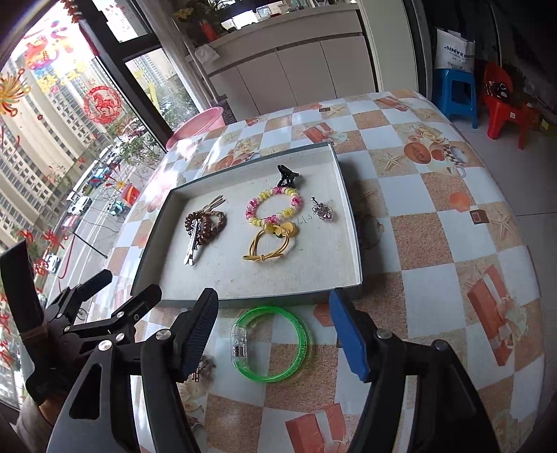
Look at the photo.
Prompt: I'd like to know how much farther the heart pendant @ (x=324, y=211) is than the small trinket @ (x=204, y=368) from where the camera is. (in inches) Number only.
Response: 1.9

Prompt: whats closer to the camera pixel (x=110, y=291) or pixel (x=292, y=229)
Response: pixel (x=292, y=229)

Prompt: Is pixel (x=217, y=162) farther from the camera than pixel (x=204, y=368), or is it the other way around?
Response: pixel (x=217, y=162)

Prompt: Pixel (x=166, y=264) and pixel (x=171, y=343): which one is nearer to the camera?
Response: pixel (x=171, y=343)

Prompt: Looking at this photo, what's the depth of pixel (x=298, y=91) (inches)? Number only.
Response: 47.9

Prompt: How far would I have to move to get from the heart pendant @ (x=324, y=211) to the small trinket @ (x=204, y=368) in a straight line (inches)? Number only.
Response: 8.7

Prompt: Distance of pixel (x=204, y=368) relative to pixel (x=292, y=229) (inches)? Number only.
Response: 7.3

